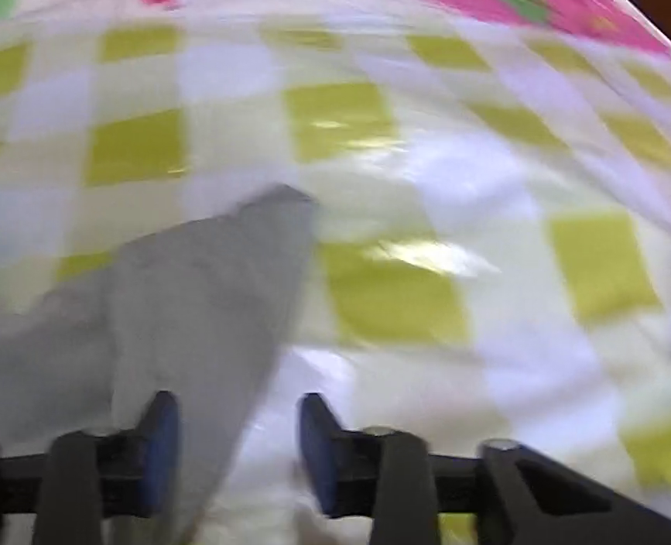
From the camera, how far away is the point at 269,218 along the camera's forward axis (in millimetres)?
237

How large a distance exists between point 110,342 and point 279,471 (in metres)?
0.07

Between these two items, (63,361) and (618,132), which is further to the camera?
(618,132)

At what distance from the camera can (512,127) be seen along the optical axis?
317mm

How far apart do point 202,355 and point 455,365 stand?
9.4 centimetres

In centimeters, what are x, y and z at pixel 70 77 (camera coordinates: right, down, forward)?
(-16.4, -12.6, 32.2)

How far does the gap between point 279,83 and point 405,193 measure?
106 mm

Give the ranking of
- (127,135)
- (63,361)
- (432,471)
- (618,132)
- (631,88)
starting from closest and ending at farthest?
(432,471)
(63,361)
(127,135)
(618,132)
(631,88)

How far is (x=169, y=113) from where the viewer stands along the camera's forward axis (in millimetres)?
301

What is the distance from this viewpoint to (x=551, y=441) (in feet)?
0.64

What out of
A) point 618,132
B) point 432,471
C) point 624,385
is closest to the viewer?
point 432,471

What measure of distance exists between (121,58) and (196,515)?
0.29 meters

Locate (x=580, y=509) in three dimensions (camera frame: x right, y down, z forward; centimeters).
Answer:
(3.8, 3.5, 7.6)

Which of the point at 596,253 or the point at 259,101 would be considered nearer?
the point at 596,253

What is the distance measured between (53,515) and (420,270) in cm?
19.3

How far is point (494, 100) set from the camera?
0.34m

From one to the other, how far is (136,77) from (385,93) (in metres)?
0.15

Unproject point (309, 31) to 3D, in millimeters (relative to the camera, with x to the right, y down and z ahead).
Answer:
(-14, -173, 389)

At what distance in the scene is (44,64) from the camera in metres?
0.33

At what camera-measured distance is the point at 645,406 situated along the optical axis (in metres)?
0.21

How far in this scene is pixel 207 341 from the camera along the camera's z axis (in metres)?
0.18

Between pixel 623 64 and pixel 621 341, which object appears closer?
pixel 621 341

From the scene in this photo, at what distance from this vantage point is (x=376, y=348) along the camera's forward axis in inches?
8.30
